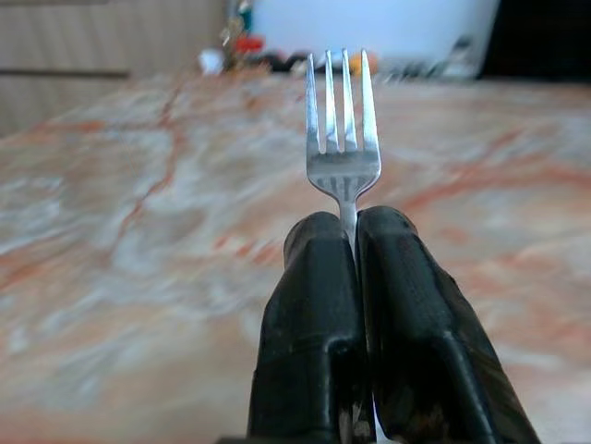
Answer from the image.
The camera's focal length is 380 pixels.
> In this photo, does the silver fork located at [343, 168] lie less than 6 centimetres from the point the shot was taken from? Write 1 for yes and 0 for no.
0
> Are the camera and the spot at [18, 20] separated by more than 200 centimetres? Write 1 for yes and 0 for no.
0
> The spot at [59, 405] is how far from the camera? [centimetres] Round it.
The spot at [59, 405] sits about 20 centimetres away.
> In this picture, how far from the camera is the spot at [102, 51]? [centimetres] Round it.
The camera is 90 centimetres from the spot at [102, 51].
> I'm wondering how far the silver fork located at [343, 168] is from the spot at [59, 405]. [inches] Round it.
It comes to 8 inches.
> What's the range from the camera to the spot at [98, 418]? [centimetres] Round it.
About 19 centimetres.
